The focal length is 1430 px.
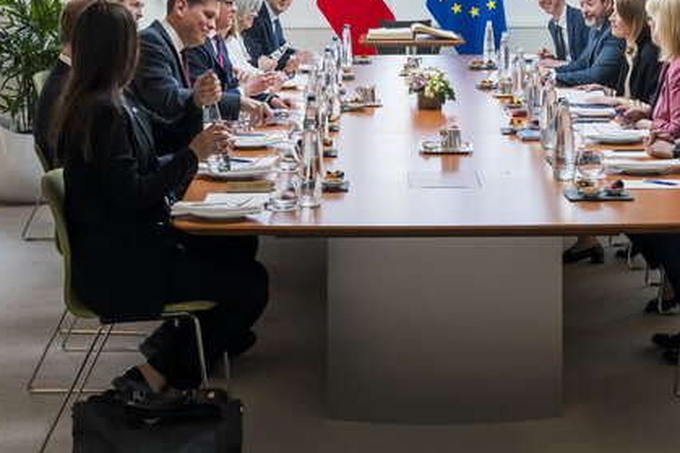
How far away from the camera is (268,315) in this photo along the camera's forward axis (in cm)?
563

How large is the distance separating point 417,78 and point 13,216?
101 inches

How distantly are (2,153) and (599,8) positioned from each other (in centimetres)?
345

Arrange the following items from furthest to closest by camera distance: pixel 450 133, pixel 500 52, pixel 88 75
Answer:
pixel 500 52, pixel 450 133, pixel 88 75

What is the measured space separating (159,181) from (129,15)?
47 centimetres

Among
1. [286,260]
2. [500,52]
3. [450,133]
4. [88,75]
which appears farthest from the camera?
[500,52]

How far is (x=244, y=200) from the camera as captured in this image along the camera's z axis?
13.3 ft

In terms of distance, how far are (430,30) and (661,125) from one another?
485 cm

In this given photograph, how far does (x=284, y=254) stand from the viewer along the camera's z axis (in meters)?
6.78

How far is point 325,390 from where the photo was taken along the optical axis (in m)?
4.66

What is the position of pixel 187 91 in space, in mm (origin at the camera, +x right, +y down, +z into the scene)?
(-590, -522, 5561)

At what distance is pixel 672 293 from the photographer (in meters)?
5.51

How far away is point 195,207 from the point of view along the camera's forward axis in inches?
155

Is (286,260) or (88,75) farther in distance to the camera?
(286,260)

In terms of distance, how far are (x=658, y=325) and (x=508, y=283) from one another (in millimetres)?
1390

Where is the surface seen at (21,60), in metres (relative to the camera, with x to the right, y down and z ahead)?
(-1.78, -0.93, 8.06)

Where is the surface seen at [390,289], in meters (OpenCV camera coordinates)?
(0.15, 0.19, 4.23)

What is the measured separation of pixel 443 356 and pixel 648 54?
3038 millimetres

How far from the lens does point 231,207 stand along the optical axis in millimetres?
3929

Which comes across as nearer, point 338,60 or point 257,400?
point 257,400

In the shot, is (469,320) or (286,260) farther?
(286,260)

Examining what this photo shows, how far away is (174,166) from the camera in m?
4.10

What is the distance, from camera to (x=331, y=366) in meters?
4.32
